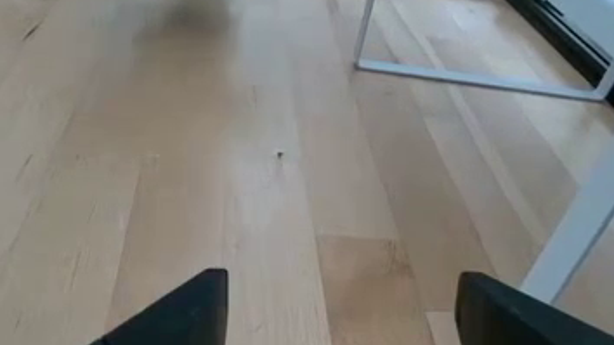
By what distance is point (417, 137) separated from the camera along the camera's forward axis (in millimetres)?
386

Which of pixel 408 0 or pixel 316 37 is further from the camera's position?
pixel 408 0

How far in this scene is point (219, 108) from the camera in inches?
14.63

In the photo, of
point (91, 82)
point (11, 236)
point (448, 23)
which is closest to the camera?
point (11, 236)

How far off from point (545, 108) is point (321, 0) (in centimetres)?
24.2

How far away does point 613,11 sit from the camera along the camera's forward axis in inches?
6.20

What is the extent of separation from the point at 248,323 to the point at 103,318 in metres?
0.059

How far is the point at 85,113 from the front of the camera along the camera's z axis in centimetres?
33.8

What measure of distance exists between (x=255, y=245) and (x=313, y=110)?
0.144 meters

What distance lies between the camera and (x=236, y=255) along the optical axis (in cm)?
26.5

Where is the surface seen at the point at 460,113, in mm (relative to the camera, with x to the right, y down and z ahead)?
(115, -44, 427)

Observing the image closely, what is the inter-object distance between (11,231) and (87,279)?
0.047m

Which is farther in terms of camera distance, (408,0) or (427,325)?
(408,0)

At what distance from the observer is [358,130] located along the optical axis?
381 millimetres

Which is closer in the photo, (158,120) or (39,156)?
(39,156)

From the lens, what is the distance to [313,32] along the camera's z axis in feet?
1.649

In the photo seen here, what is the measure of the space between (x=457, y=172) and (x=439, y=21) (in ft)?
0.897

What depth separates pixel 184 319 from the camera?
0.080m

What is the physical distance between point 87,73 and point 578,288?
1.067 ft

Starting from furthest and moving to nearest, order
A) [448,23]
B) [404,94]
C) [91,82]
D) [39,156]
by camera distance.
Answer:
[448,23] > [404,94] > [91,82] > [39,156]

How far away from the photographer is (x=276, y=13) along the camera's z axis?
0.525 m

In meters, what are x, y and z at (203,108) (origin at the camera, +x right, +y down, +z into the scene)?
(-0.067, -0.041, 0.368)

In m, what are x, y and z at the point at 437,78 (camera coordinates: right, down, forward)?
(0.108, -0.077, 0.470)
